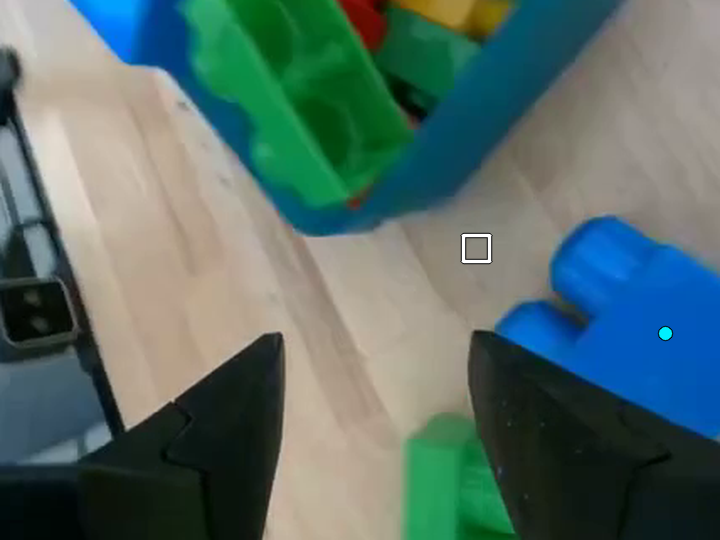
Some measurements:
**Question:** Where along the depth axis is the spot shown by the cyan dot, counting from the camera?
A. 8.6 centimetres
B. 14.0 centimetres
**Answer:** B. 14.0 centimetres

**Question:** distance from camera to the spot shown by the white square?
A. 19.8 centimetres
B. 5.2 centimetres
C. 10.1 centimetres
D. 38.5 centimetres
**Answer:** A. 19.8 centimetres

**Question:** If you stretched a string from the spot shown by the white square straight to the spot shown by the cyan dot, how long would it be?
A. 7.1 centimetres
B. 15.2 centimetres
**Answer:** A. 7.1 centimetres

